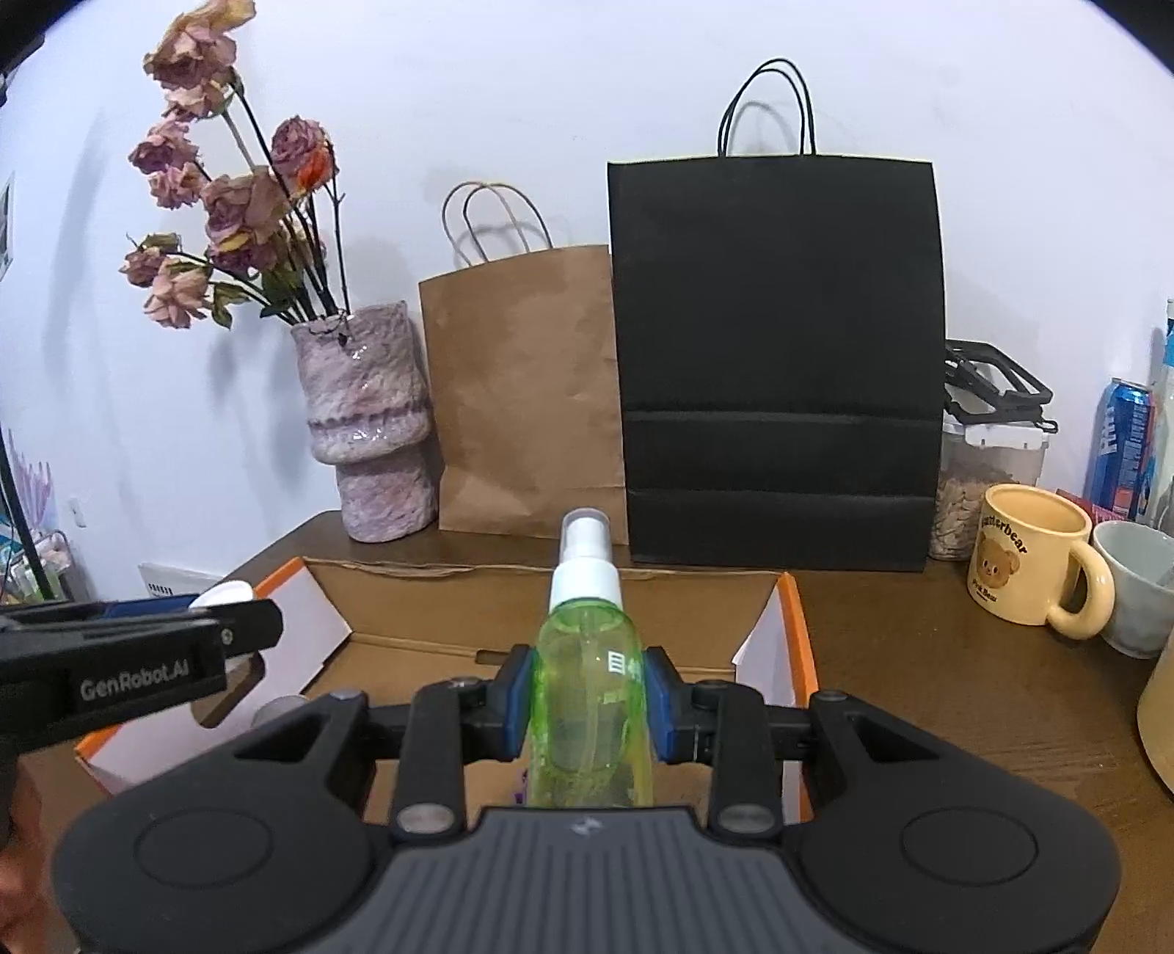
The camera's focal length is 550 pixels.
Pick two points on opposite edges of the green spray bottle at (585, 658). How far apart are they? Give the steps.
True size ≈ 2.6 cm
Edge pixels: (536, 658), (641, 658)
Apparent size = 641 - 536 = 105 px
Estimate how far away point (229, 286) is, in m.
0.435
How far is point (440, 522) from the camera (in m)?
0.573
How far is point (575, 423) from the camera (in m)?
0.482
